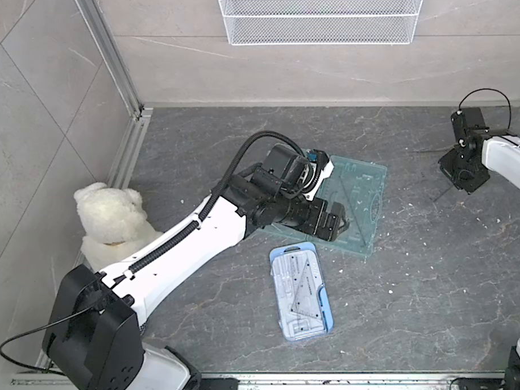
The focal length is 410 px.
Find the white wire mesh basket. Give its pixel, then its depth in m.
(367, 11), 0.900 m
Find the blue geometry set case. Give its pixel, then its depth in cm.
(304, 306), 84.9 cm
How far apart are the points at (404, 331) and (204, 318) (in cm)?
40.9
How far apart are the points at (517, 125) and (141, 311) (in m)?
1.104
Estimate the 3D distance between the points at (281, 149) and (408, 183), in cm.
52.1
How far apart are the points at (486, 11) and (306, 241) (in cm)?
71.8
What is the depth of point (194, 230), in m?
0.513
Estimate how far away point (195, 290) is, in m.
0.889
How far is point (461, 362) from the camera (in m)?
0.799
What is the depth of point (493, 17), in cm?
105.1
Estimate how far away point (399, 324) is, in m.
0.842
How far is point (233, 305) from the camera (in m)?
0.868
